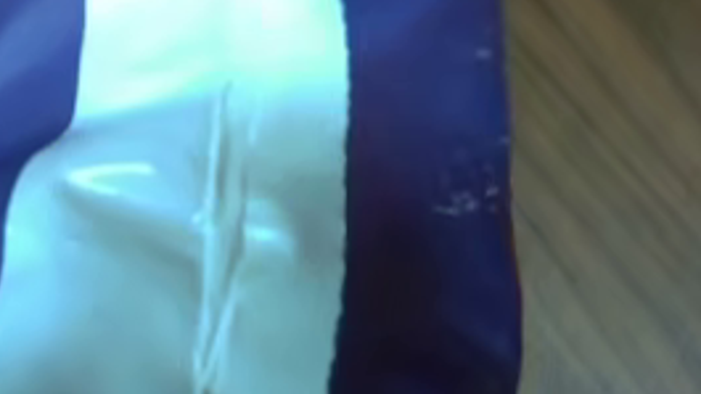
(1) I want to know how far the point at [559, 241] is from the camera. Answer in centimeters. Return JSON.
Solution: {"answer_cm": 18.2}
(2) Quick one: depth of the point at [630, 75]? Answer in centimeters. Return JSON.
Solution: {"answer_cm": 19.2}
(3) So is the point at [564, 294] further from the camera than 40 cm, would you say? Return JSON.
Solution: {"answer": false}
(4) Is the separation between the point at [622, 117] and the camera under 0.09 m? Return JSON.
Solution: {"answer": false}
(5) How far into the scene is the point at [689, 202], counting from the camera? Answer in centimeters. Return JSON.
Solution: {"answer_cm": 18.4}
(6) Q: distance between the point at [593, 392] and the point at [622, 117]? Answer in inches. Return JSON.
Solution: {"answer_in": 2.2}
